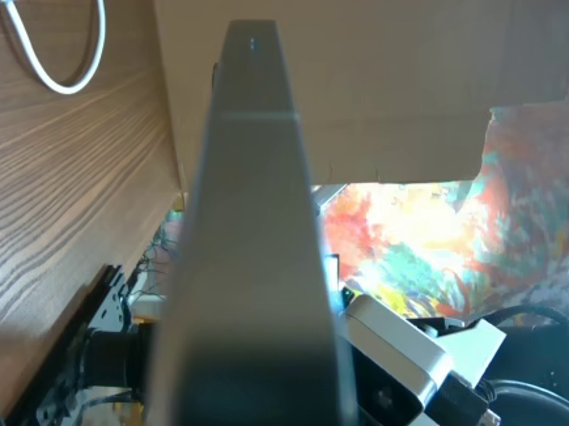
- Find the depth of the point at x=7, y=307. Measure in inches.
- Estimated at 14.8 inches.
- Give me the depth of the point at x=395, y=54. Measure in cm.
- The depth is 81.3 centimeters.
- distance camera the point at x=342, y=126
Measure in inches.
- Its depth is about 34.5 inches.
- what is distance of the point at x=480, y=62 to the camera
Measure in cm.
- I'd say 81.8 centimeters.
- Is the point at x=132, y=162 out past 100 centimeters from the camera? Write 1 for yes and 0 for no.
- 0
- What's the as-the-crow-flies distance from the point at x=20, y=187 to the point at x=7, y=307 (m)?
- That's roughly 0.116 meters.
